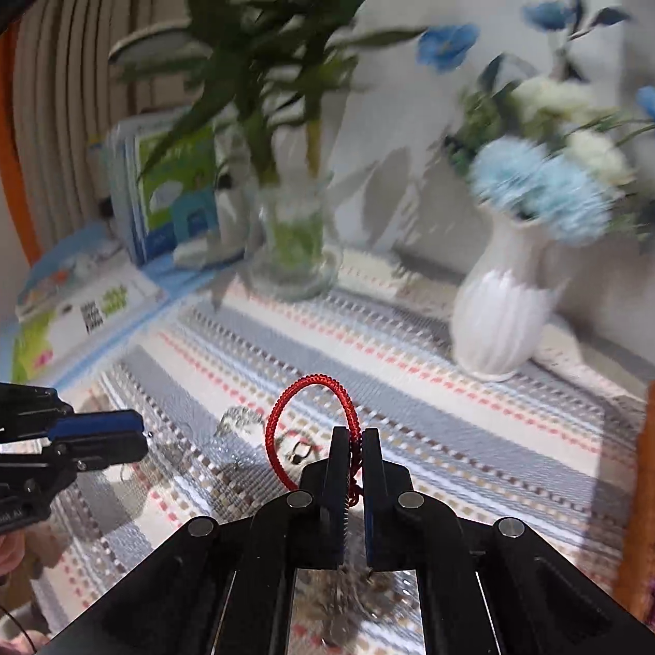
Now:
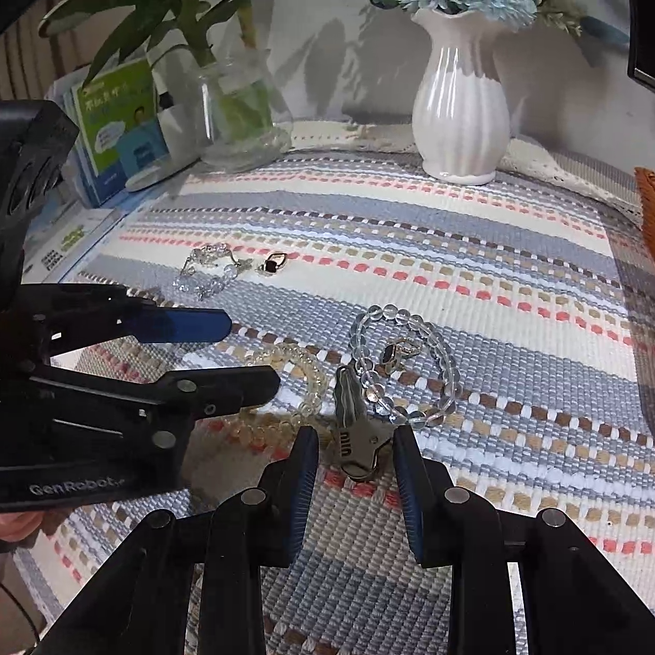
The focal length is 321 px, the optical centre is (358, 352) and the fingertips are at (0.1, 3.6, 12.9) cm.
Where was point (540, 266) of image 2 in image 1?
[520, 495]
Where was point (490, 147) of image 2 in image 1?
[519, 353]
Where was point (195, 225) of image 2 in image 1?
[233, 363]
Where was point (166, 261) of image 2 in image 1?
[204, 401]
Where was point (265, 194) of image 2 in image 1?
[302, 348]
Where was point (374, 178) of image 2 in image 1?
[405, 356]
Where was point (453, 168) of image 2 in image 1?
[479, 367]
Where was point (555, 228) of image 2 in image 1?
[552, 444]
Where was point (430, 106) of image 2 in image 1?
[473, 308]
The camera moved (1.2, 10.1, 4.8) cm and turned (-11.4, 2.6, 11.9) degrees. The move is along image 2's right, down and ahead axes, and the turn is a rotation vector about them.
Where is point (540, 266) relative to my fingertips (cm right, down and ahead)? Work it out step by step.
Same point in image 1: (520, 495)
Lens distortion: too large to triangulate
Estimated depth ≈ 18.8 cm
Right of the camera ≈ 12.4 cm
Down from the camera ≈ -5.9 cm
From the fingertips = (right, down, depth) − fingertips = (12.4, -5.9, 18.8) − (0.1, 3.6, 12.9) = (12.3, -9.5, 5.9) cm
Between the fingers? no
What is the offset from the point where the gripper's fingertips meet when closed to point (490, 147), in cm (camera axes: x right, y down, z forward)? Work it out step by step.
Same point in image 1: (519, 353)
Lens distortion: too large to triangulate
Estimated depth ≈ 21.9 cm
Right of the camera ≈ 11.4 cm
Down from the camera ≈ -17.8 cm
From the fingertips = (right, down, depth) − fingertips = (11.4, -17.8, 21.9) − (0.1, 3.6, 12.9) = (11.3, -21.4, 9.0) cm
Between the fingers? no
